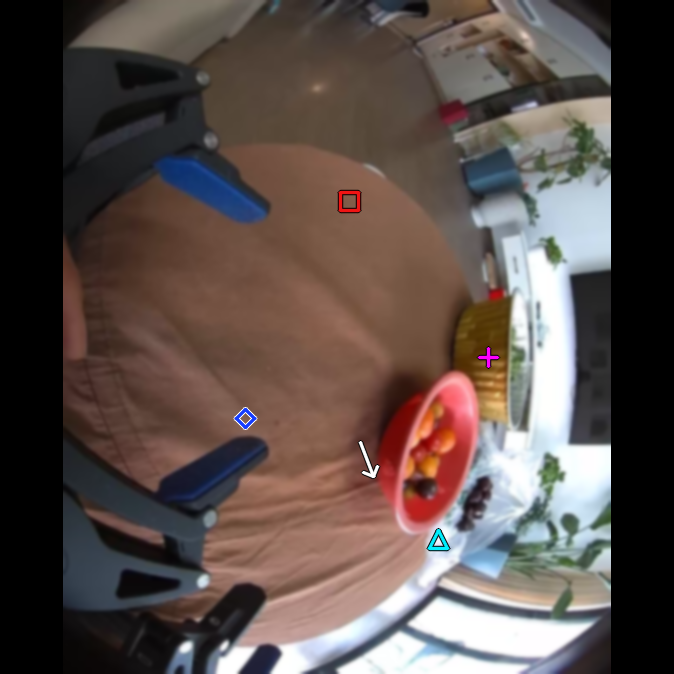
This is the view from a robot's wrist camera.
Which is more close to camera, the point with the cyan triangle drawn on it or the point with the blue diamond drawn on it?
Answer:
the point with the blue diamond drawn on it
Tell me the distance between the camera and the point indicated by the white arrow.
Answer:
0.255 m
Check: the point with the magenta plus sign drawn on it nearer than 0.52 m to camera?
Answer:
yes
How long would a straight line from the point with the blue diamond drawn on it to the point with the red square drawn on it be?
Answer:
0.234 m
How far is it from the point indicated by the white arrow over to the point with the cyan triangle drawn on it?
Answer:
0.199 m
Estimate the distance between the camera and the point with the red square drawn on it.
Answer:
0.258 m
